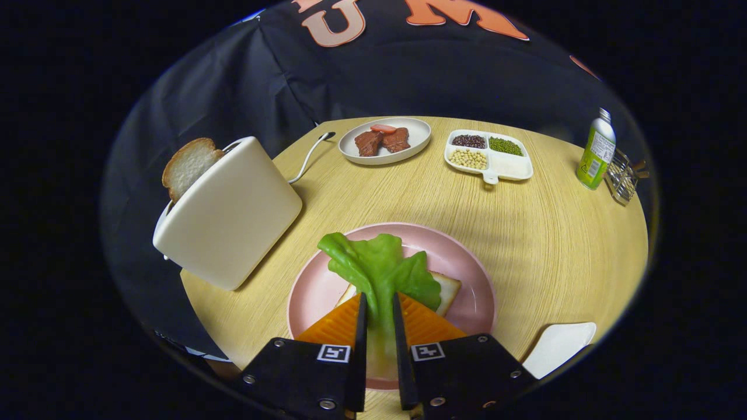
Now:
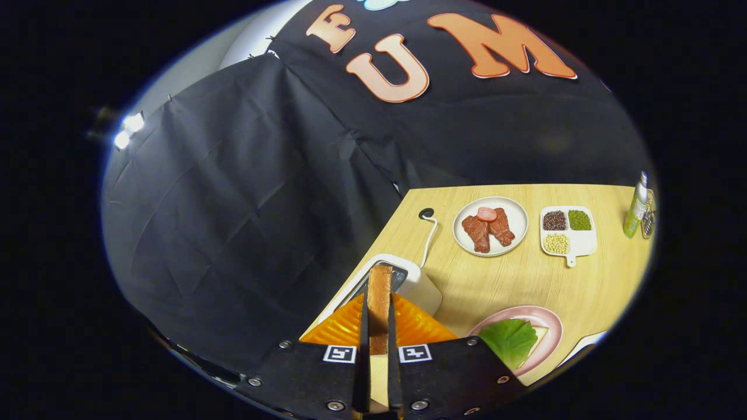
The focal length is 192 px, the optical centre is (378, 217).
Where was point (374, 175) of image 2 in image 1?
[297, 114]
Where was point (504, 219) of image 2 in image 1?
[404, 134]
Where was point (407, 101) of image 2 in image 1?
[341, 45]
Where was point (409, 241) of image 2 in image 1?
[298, 159]
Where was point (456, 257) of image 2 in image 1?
[336, 168]
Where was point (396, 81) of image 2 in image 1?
[337, 29]
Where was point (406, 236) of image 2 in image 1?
[297, 155]
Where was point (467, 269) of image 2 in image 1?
[344, 179]
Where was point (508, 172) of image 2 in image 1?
[430, 110]
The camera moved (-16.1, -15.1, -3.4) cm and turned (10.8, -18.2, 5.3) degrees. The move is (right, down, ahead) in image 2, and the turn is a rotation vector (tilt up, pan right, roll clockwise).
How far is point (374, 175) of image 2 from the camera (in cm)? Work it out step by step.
Match in image 1: (297, 114)
Lens distortion: too large to triangulate
Depth ≈ 100.6 cm
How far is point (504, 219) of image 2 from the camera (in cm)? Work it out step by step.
Match in image 1: (404, 134)
Lens distortion: too large to triangulate
Depth ≈ 41.3 cm
